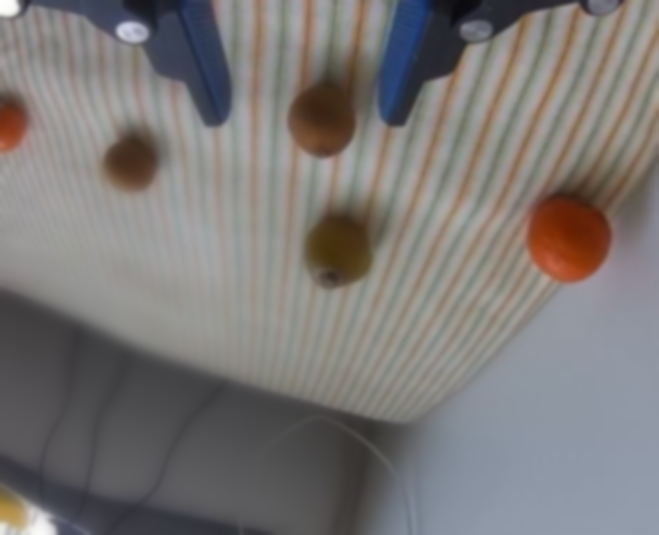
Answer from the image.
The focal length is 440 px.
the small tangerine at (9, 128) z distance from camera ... 0.19 m
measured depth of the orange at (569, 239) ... 0.16 m
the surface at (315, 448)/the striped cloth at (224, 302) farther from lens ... the surface at (315, 448)
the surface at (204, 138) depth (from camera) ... 0.19 m
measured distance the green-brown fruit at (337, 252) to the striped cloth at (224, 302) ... 0.12 m
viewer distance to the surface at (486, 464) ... 0.24 m
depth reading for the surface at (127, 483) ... 0.43 m
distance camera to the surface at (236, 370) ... 0.36 m
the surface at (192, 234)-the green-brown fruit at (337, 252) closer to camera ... the green-brown fruit at (337, 252)
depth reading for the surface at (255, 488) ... 0.46 m
